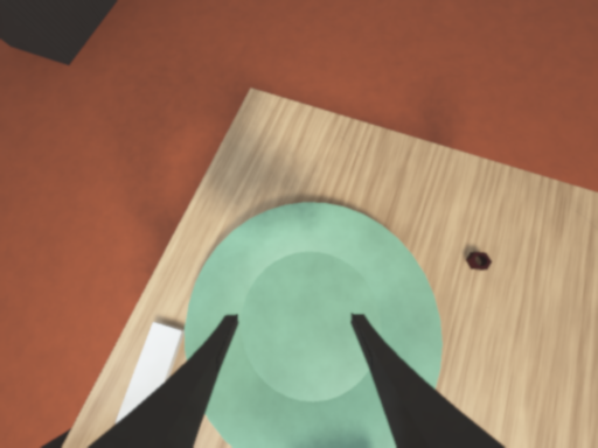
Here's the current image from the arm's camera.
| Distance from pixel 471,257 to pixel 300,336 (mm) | 207 |
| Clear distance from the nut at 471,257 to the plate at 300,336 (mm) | 58 |
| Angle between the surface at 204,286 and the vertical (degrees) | 77 |
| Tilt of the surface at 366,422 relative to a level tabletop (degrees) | 13 |
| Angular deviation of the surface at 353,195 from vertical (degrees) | 90 |
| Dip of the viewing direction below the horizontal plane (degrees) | 76 |
